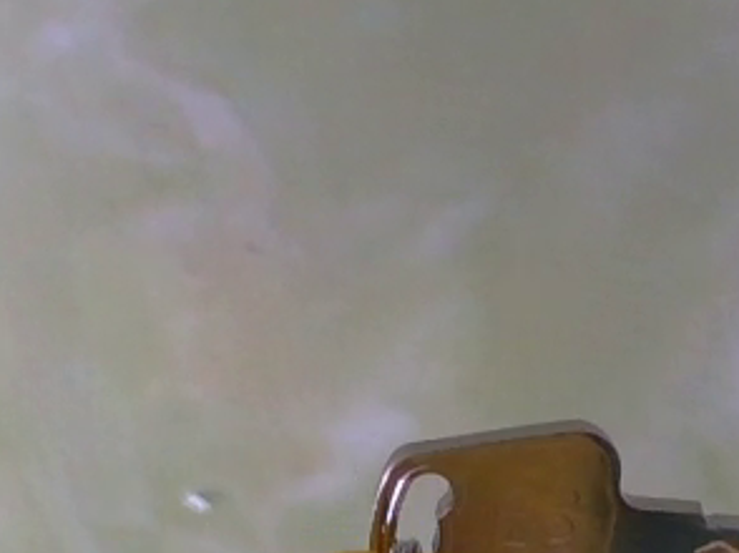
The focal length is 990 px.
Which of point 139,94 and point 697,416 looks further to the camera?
point 697,416

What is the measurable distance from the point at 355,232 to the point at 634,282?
0.126 ft

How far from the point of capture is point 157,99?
106mm

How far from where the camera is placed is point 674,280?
0.130 meters

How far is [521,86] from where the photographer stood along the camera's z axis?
0.116 metres

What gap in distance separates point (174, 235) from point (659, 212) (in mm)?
61

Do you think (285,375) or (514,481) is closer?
(514,481)

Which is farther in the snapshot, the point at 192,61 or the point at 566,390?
the point at 566,390

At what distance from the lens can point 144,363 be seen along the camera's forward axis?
11.6 centimetres

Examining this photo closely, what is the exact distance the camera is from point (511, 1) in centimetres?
11.2

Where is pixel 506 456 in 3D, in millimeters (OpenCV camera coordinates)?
(13, 17, 96)

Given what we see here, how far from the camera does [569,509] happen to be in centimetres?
9.8

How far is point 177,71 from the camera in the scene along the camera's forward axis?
0.106 meters

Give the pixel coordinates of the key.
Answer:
(581, 516)

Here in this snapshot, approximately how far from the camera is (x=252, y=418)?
0.399 feet

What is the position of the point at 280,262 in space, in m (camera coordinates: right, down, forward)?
(-0.010, -0.002, 0.116)

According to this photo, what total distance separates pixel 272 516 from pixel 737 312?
0.222 feet

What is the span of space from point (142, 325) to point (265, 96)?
0.098ft
